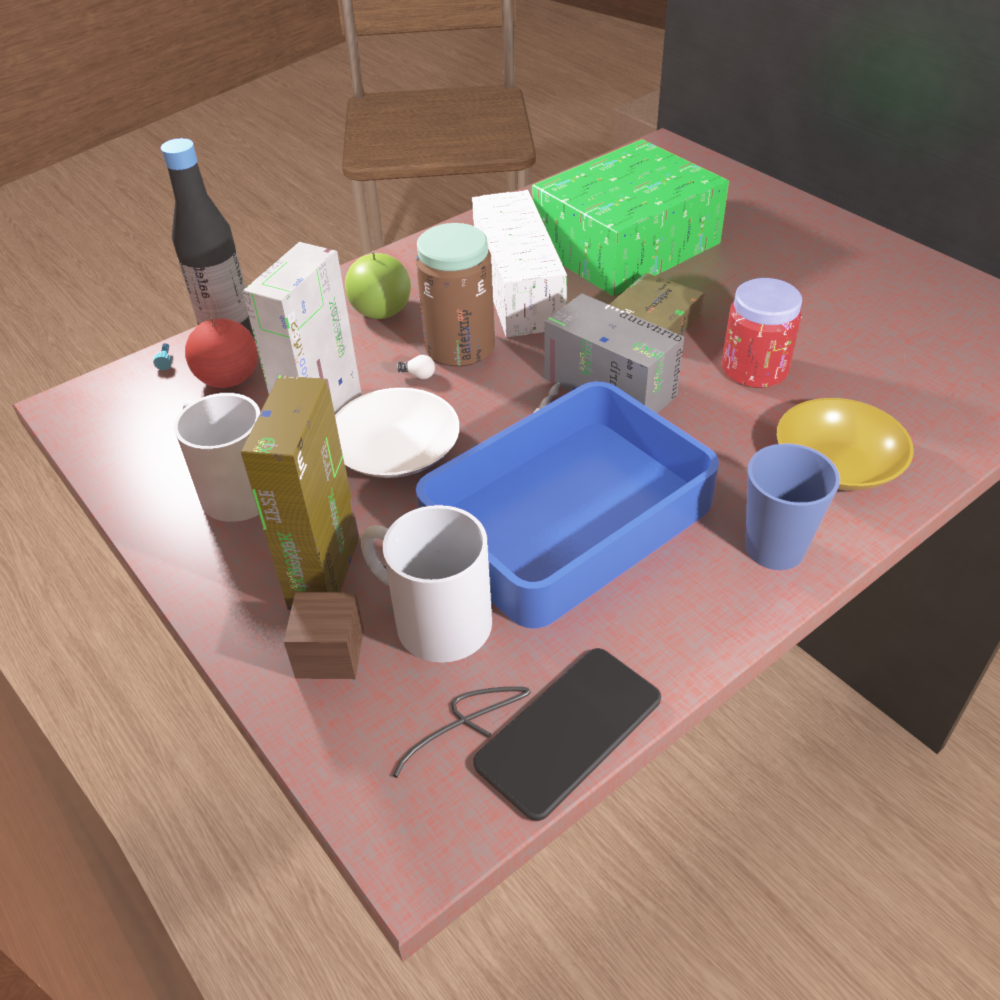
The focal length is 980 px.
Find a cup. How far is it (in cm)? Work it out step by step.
Position in the image: (779, 520)
Edge pixels: (790, 568), (794, 444)
Size in pixels = √((794 − 790)² + (568 − 444)²) = 124 px
Physical size ≈ 10.5 cm
Depth = focal length × physical size ÷ size in pixels = 980 × 10.5 ÷ 124 = 83.0 cm
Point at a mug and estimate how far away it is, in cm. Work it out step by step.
Position in the image: (437, 605)
Edge pixels: (412, 511), (466, 656)
Size in pixels = √((466 − 412)² + (656 − 511)²) = 155 px
Physical size ≈ 12.3 cm
Depth = focal length × physical size ÷ size in pixels = 980 × 12.3 ÷ 155 = 77.8 cm
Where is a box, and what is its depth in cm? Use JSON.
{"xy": [304, 322], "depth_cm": 87.7}
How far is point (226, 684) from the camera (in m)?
0.775
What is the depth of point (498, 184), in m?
3.059
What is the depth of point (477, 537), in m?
0.764
